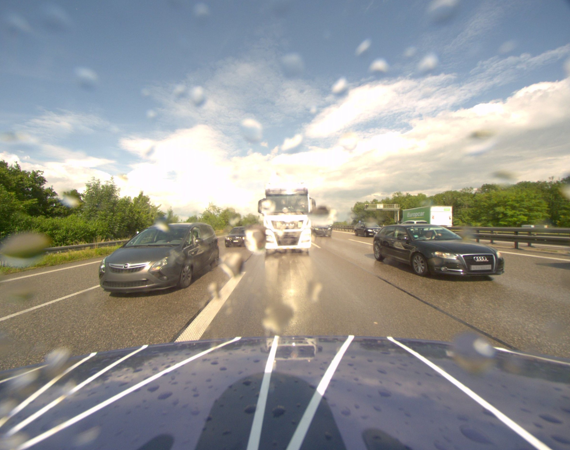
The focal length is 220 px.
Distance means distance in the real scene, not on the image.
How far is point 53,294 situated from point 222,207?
2412 inches

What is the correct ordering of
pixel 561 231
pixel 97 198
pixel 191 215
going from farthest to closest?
pixel 191 215
pixel 97 198
pixel 561 231

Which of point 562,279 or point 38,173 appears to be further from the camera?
point 38,173

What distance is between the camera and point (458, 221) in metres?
25.2

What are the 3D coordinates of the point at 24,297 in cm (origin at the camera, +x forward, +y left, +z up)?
(536, 665, -185)

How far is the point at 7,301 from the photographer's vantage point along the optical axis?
5084 mm

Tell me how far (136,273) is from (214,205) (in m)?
62.9

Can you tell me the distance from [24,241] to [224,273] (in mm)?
12295

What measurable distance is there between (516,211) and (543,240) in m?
44.6

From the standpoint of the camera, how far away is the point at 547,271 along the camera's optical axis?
264 inches

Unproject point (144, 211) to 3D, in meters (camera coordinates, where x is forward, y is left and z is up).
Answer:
(26.41, 17.26, 1.66)

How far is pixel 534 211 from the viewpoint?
41.9 metres

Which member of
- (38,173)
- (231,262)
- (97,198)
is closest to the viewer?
(231,262)

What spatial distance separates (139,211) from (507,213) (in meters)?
62.7

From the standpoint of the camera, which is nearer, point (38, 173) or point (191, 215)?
point (38, 173)

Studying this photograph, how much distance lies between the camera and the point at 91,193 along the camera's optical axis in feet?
56.1

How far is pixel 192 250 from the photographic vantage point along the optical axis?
19.9 ft

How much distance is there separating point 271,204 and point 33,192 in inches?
942

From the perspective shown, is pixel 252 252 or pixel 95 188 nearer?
pixel 252 252

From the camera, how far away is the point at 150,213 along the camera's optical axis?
93.0 feet

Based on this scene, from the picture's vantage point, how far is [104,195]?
17577 millimetres

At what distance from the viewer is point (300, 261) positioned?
30.5ft

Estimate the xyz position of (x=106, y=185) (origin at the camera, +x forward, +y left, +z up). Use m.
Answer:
(17.82, 14.92, 3.32)
